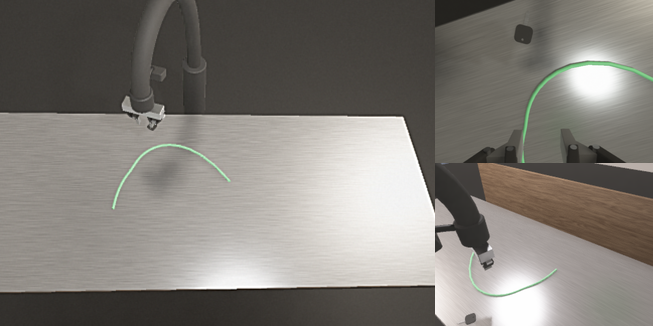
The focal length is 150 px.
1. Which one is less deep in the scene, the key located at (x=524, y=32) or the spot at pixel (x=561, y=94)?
key located at (x=524, y=32)
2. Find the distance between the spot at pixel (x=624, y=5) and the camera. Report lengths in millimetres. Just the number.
228
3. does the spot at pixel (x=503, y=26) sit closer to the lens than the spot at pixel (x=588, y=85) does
yep
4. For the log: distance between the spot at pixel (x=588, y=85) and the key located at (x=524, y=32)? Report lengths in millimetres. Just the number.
148
